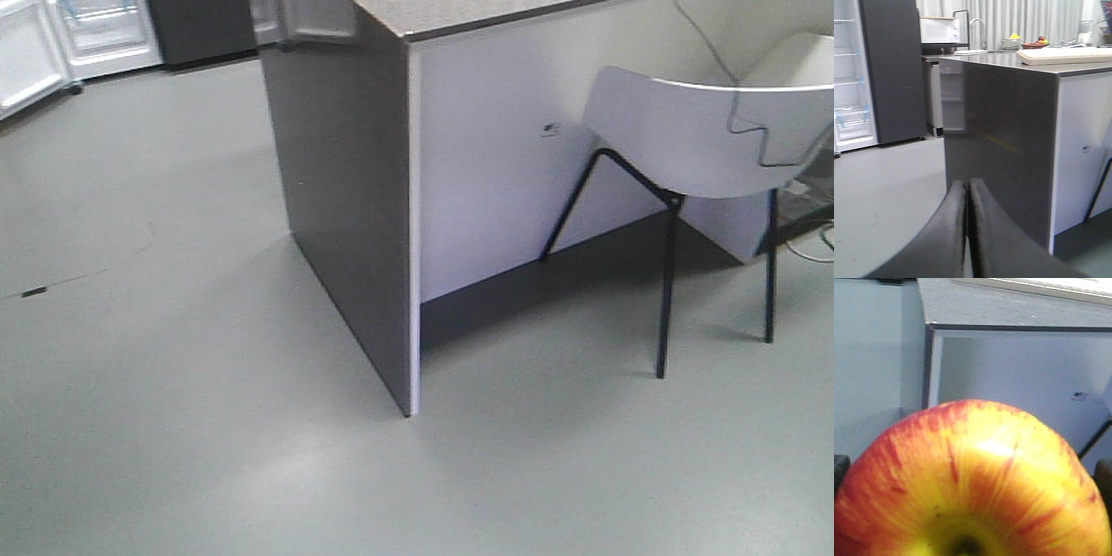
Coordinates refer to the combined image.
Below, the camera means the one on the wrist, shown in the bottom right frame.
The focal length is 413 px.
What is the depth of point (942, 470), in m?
0.093
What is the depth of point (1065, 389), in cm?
141.5
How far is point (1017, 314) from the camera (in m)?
0.885
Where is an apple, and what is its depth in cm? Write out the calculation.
Pixel: (976, 490)
Edges: (835, 498), (1101, 498)
Apparent size = 1101 − 835 = 266 px
Real size ≈ 6.3 cm
Distance from the camera = focal length × real size ÷ apparent size = 413 × 6.3 ÷ 266 = 9.8 cm
